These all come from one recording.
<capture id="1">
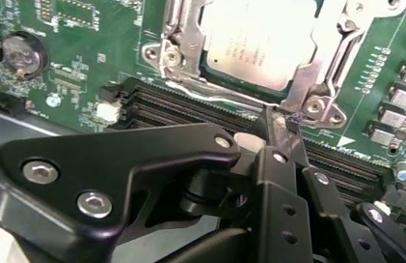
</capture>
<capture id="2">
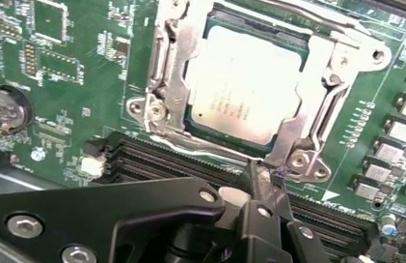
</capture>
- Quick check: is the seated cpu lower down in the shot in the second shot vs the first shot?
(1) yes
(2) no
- (1) yes
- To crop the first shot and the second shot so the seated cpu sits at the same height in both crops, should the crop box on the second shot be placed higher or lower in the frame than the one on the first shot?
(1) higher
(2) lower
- (2) lower
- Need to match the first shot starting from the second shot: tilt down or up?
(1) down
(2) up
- (1) down
